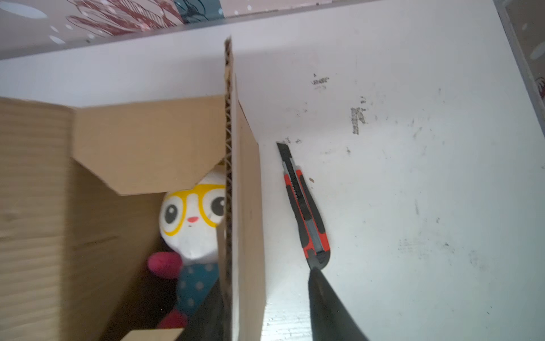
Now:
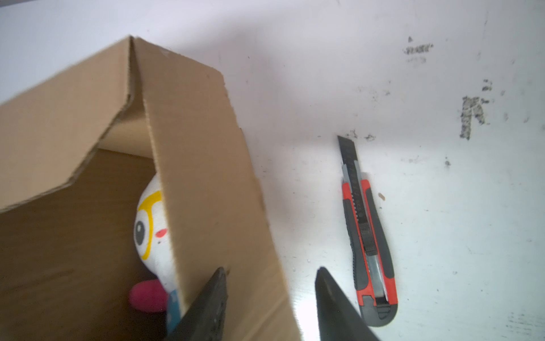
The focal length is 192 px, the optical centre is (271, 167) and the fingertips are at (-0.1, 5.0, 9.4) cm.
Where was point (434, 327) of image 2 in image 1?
[358, 262]
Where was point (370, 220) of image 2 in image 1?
[305, 197]
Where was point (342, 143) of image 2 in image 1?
[280, 147]
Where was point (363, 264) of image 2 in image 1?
[304, 228]
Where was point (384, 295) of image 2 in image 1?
[321, 246]
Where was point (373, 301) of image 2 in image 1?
[314, 252]
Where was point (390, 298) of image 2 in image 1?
[324, 247]
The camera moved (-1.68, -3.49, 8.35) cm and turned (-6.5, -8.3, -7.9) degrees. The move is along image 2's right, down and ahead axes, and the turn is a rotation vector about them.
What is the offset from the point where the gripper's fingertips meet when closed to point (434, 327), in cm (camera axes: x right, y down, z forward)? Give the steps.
Same point in image 1: (358, 262)
Lens distortion: small
Corrected for the turn = (358, 262) rotated by (6.5, 8.3, 7.9) degrees = (375, 255)
Shift in y = 255 − 327 = -72 px
Pixels from centre = 255 − 167 = 88 px
Depth = (focal length × move down − pixels from centre × move ahead) ÷ shift = (192 × (-3.49) − 88 × 8.35) ÷ (-72) = (-670.08 − 734.8) ÷ (-72) = -1404.88 ÷ (-72) = 19.5 cm
Right of the camera ≈ 16.7 cm
Down from the camera ≈ 15.3 cm
From the fingertips = (right, down, depth) − fingertips = (16.7, 15.3, 19.5) − (-0.1, 5.0, 9.4) = (16.8, 10.3, 10.1) cm
If I closed now, would that point be between the fingertips? no
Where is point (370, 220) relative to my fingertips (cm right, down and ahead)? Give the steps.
Same point in image 1: (305, 197)
Lens distortion: small
Corrected for the turn = (305, 197) rotated by (6.5, 8.3, 7.9) degrees = (331, 182)
Shift in x = 331 − 370 = -39 px
Pixels from centre = 331 − 271 = 60 px
Depth = (focal length × move right − pixels from centre × move ahead) ÷ shift = (192 × (-1.68) − 60 × 8.35) ÷ (-39) = (-322.56 − 501) ÷ (-39) = -823.56 ÷ (-39) = 21.1 cm
Right of the camera ≈ 10.8 cm
Down from the camera ≈ 5.5 cm
From the fingertips = (right, down, depth) − fingertips = (10.8, 5.5, 21.1) − (-0.1, 5.0, 9.4) = (10.9, 0.5, 11.7) cm
If I closed now, would that point be between the fingertips? no
